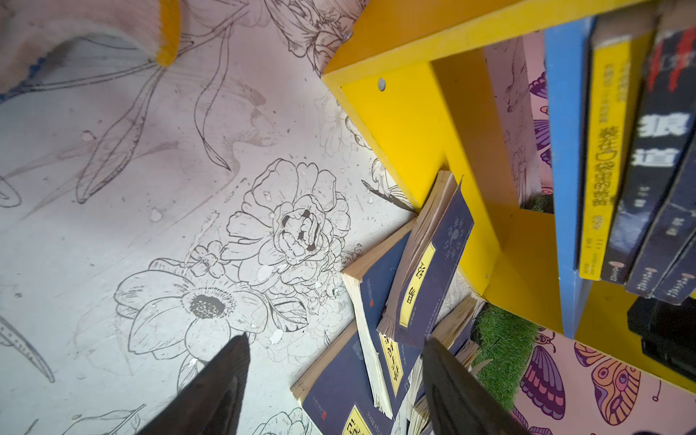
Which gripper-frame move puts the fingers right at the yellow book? Right: 9.4 cm; up: 10.0 cm; forward: 3.4 cm.
